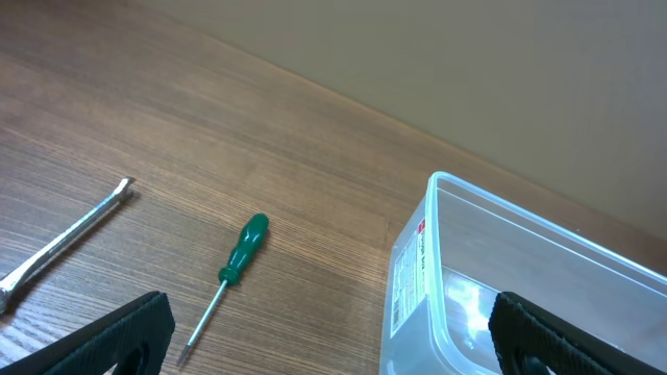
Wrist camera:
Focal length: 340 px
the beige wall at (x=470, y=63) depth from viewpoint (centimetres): 55.4
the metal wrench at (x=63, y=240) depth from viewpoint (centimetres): 23.0
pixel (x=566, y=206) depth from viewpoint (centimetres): 62.8
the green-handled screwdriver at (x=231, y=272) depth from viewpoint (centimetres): 25.2
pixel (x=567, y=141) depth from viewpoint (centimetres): 60.6
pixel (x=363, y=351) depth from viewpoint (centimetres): 26.1
